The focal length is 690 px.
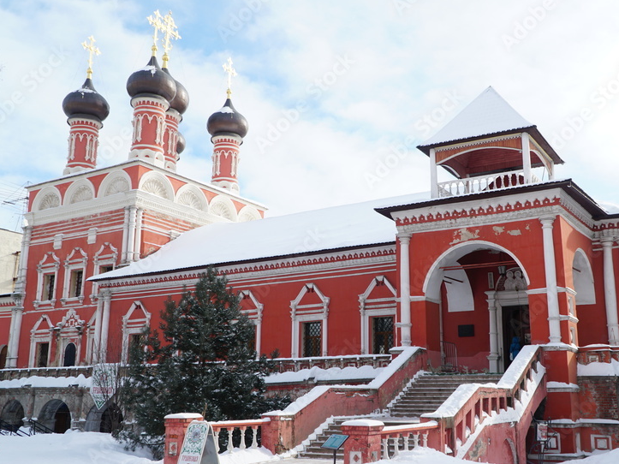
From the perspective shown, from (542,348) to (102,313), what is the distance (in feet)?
61.8

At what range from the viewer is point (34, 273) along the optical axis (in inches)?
1283

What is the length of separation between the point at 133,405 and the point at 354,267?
805 centimetres

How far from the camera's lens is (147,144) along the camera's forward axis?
3235 cm

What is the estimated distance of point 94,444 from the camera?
17.5 m

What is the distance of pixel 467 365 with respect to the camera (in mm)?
19069

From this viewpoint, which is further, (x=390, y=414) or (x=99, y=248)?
(x=99, y=248)

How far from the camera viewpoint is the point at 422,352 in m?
16.8

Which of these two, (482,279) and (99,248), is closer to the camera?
(482,279)

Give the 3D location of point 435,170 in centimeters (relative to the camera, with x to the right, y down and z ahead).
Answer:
(338, -164, 1822)

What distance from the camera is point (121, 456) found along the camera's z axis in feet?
54.1

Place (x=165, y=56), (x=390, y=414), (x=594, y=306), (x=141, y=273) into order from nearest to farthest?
(x=390, y=414)
(x=594, y=306)
(x=141, y=273)
(x=165, y=56)

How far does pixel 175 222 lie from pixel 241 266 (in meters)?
8.51

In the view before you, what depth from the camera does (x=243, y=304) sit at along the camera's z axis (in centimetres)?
2456

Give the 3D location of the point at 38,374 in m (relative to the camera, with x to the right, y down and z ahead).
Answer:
(-10.23, 5.39, 26.65)

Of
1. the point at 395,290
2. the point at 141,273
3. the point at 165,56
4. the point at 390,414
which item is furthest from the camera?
the point at 165,56

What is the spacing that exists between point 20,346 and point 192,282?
11.1 metres

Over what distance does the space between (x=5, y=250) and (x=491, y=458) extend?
133 ft

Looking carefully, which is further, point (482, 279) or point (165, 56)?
point (165, 56)

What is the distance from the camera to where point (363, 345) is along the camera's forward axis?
70.8 ft

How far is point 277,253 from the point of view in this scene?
23938 millimetres

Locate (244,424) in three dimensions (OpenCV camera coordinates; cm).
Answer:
(-112, 333, 1197)

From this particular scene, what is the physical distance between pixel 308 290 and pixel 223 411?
828cm
